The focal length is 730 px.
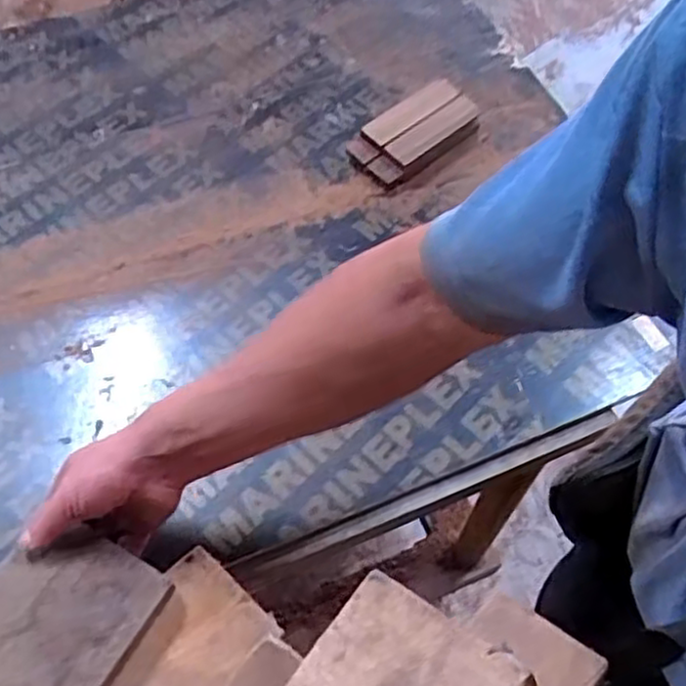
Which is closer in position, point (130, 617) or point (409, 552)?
point (130, 617)

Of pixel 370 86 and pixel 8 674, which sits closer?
pixel 8 674

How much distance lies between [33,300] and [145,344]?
0.434 feet

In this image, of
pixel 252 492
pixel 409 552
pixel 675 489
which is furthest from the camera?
pixel 409 552

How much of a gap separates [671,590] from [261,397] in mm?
289

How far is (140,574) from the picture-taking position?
537 millimetres

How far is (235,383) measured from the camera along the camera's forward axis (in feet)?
1.614

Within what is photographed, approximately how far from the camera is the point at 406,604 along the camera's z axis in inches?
15.89

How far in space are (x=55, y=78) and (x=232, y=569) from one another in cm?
63.5

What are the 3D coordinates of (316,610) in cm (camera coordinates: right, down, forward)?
(-3.9, 38.7, 106.1)

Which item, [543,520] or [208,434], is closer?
[208,434]

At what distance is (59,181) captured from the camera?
0.812 meters

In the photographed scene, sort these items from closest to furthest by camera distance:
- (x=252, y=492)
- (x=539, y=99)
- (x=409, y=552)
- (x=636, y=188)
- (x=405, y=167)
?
(x=636, y=188) → (x=252, y=492) → (x=405, y=167) → (x=539, y=99) → (x=409, y=552)

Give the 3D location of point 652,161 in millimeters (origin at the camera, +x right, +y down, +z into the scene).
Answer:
(124, -73, 295)

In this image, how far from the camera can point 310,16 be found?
952 mm

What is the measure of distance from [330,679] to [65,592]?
237 mm

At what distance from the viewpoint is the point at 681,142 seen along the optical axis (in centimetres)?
28.1

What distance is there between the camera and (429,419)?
2.222ft

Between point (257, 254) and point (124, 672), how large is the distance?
16.37 inches

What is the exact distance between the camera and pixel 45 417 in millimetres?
669

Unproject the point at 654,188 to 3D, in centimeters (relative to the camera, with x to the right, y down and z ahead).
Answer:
(12.7, -6.3, 30.0)

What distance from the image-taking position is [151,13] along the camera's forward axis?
3.085 ft

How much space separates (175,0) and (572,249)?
2.567 ft
